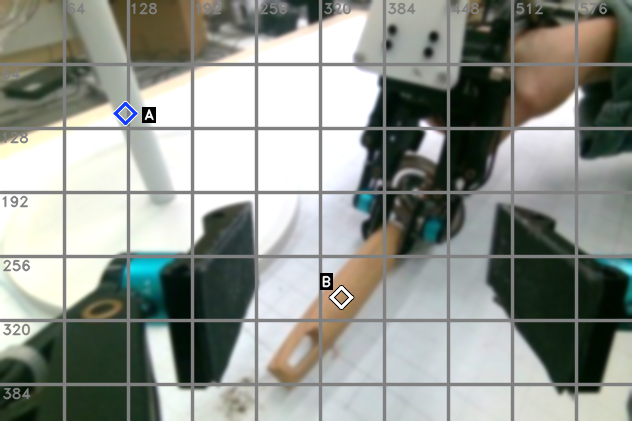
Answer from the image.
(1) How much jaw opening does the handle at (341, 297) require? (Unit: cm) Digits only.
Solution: 2.2
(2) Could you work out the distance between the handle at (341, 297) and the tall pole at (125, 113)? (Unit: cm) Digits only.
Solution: 17.5
